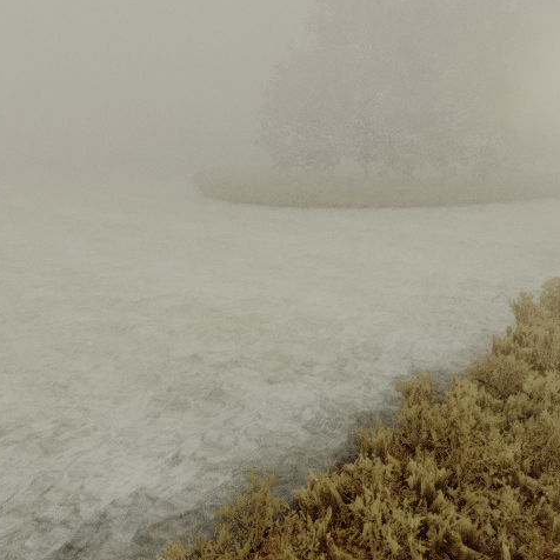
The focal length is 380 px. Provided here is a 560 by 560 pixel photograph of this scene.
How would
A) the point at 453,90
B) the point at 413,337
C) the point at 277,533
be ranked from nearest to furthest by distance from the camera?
the point at 277,533
the point at 413,337
the point at 453,90

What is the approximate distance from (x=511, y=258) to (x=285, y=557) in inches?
505

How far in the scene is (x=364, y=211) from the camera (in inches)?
848

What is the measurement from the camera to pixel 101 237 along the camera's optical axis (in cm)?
1646

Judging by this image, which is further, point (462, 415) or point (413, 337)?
point (413, 337)

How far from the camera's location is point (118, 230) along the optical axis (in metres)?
17.8

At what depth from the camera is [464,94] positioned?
32206 millimetres

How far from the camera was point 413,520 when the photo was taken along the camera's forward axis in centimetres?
272

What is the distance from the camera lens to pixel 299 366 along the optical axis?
6234mm

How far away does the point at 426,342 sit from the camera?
263 inches

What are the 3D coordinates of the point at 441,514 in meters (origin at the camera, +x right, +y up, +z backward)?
(1.39, -2.01, -2.96)

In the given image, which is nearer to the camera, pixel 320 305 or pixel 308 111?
pixel 320 305

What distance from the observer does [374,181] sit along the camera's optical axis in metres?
35.0

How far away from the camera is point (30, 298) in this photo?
991 centimetres

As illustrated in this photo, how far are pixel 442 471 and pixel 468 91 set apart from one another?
3316 cm

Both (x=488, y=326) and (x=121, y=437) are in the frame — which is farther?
(x=488, y=326)

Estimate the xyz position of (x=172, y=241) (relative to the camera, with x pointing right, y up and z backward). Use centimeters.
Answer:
(-423, 145, -1555)

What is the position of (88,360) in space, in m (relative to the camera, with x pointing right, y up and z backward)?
(-3.38, -1.47, -6.87)

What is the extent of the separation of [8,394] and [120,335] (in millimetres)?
2179

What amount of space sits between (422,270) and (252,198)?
50.1 ft

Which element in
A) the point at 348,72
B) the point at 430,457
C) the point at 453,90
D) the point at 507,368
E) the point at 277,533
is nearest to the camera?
the point at 277,533
